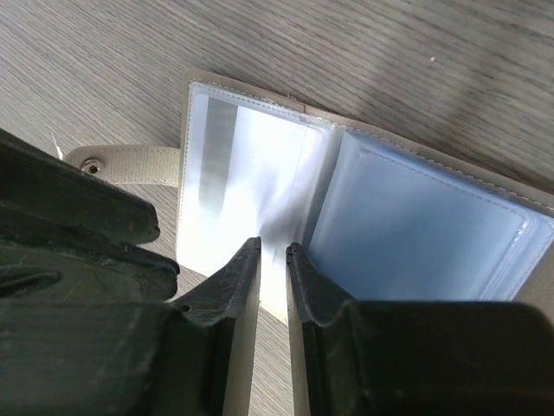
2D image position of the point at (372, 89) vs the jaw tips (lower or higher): higher
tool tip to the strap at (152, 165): 7.6 centimetres
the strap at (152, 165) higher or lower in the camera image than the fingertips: higher
